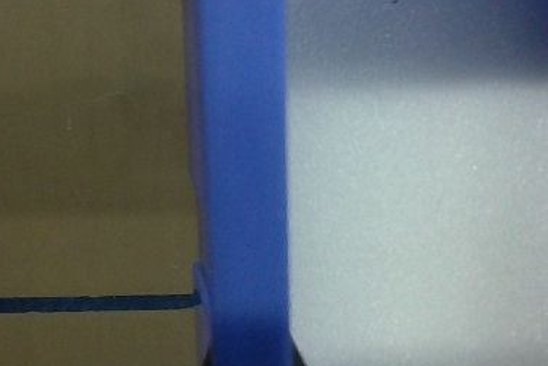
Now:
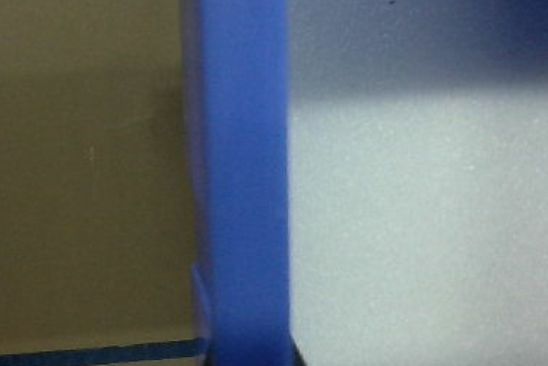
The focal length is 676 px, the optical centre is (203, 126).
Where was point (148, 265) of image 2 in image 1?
[118, 227]
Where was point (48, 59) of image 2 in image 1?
[33, 39]
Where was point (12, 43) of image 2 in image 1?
[1, 24]
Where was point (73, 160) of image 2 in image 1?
[54, 130]
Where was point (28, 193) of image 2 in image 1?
[13, 158]
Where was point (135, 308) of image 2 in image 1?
[105, 264]
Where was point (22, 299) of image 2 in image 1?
[6, 251]
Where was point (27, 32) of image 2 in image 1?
[14, 15]
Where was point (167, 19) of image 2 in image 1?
[141, 8]
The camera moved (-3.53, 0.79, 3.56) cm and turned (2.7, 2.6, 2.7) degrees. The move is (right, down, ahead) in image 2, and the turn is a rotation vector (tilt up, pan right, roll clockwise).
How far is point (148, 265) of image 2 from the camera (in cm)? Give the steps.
Match in image 1: (118, 227)
Lens distortion: small
With the camera's turn undone = (118, 227) rotated by (-2.7, -2.6, -2.7) degrees = (91, 265)
Shift in x = 91 - 148 = -57 px
Pixels from centre = 91 - 203 = -112 px
Depth = (focal length * move right - pixels from centre * move ahead) / shift = (676 * (-3.53) - (-112) * 3.56) / (-57) = (-2386.28 - (-398.72)) / (-57) = -1987.56 / (-57) = 34.9 cm
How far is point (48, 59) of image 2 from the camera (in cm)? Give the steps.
Match in image 1: (33, 39)
Lens distortion: small
With the camera's turn undone = (33, 39) rotated by (-2.7, -2.6, -2.7) degrees = (-2, 79)
Shift in x = -2 - 48 = -50 px
Pixels from centre = -2 - 203 = -205 px
Depth = (focal length * move right - pixels from centre * move ahead) / shift = (676 * (-3.53) - (-205) * 3.56) / (-50) = (-2386.28 - (-729.8)) / (-50) = -1656.48 / (-50) = 33.1 cm
